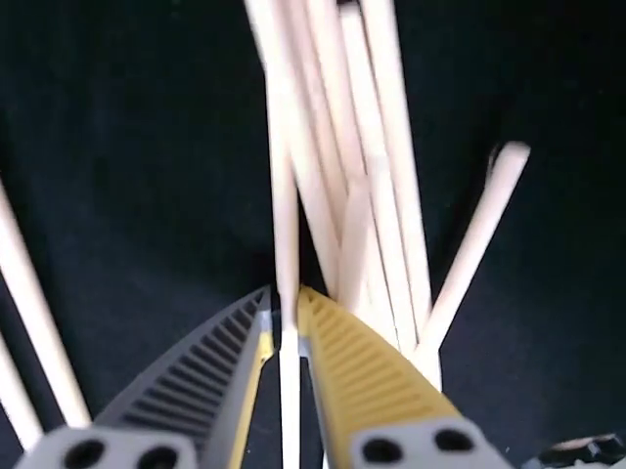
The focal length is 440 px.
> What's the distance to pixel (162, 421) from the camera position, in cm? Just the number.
8.1
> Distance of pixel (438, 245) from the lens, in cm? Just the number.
12.8
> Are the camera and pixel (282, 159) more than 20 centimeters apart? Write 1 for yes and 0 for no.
0
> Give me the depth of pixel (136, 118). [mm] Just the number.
101
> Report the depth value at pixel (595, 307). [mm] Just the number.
149
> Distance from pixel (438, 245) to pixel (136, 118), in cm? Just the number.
8.7
